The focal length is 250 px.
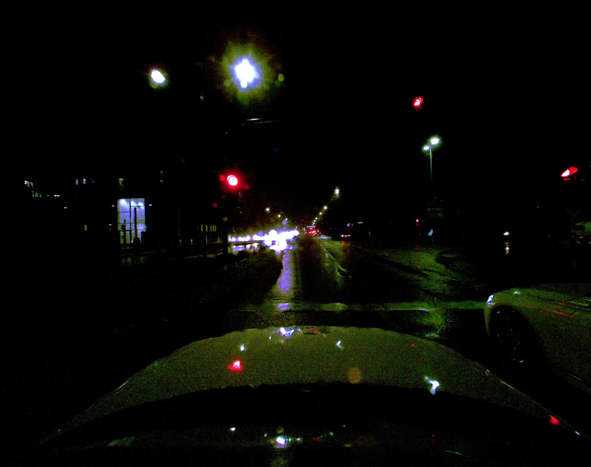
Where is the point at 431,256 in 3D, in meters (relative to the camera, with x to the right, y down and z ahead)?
(7.78, 1.30, 13.84)

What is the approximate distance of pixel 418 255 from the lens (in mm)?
14229

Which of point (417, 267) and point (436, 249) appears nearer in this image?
point (417, 267)

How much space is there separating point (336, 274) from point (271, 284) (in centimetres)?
255

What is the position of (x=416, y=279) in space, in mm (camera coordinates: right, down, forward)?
(3837, 1425, 7738)

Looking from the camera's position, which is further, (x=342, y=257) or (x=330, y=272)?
(x=342, y=257)

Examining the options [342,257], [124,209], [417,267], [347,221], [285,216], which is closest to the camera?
[417,267]

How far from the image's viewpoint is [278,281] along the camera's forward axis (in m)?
7.99

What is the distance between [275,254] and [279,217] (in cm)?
2762

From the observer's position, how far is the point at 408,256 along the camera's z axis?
14282 mm

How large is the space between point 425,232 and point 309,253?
3734cm

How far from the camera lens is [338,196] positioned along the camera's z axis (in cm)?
5823

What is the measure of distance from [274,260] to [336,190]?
139 feet

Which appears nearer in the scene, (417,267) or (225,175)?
(225,175)

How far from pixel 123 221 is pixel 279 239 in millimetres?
23560

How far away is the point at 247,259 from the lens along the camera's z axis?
11.2 m

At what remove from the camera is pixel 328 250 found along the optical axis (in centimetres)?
1881

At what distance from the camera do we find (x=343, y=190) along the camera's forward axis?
57.8 metres

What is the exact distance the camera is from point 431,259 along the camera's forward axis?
12.6 meters

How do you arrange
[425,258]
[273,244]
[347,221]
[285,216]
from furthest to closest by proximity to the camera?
1. [347,221]
2. [285,216]
3. [273,244]
4. [425,258]

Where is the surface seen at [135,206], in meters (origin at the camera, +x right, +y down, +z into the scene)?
(-18.19, -3.03, 29.41)

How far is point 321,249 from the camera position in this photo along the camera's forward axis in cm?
2077

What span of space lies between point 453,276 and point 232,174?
26.9ft
